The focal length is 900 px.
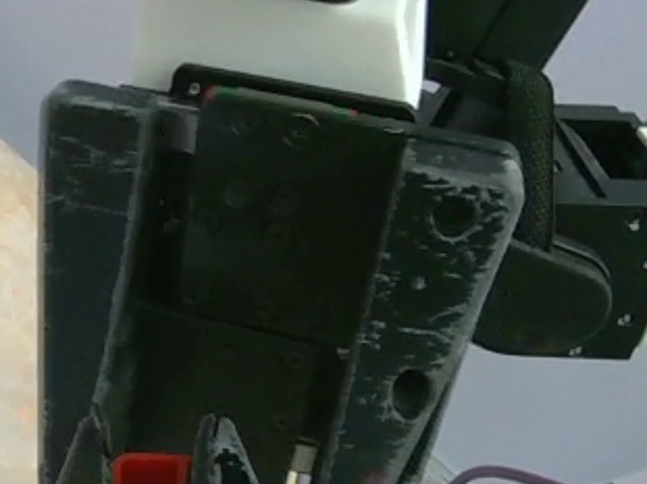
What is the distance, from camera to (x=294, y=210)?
17.2 cm

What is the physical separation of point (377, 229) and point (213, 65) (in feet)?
0.156

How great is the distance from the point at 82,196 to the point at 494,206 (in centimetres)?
7.5

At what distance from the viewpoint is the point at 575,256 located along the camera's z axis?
267mm

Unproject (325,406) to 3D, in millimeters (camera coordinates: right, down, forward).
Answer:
(0, 33, 179)

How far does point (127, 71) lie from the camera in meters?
0.659

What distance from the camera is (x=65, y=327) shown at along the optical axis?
0.170m

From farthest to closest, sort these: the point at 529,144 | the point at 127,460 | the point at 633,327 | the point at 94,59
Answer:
1. the point at 94,59
2. the point at 633,327
3. the point at 529,144
4. the point at 127,460

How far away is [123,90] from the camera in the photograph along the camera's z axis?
176mm

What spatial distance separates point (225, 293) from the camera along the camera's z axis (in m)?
0.179

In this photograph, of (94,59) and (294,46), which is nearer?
(294,46)

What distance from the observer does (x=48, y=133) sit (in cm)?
16.6

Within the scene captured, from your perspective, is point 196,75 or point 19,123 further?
point 19,123

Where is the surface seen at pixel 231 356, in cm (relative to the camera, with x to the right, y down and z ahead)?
(-1.9, 2.3, 18.1)

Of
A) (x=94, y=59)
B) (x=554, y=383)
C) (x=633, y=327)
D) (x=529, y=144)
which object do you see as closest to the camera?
(x=529, y=144)

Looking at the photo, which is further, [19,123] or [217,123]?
[19,123]

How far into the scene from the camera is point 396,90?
177 mm

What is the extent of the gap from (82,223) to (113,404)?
3.7 centimetres

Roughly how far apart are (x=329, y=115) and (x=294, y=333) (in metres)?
0.043

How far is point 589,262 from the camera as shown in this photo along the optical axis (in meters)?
0.269

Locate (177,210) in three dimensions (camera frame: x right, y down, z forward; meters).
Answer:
(-0.030, -0.006, 0.181)

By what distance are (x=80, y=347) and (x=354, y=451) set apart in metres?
0.056

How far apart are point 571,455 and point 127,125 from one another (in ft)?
2.208
